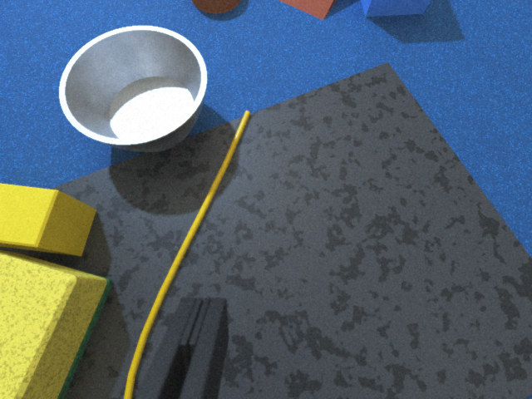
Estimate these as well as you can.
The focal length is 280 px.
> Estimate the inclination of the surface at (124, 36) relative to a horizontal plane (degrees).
78
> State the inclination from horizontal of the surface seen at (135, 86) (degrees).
0
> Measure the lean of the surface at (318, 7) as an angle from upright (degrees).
64
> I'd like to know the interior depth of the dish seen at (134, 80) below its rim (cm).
3
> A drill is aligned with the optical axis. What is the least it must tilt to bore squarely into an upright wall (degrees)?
72
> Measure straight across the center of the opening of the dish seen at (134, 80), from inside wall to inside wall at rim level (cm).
8
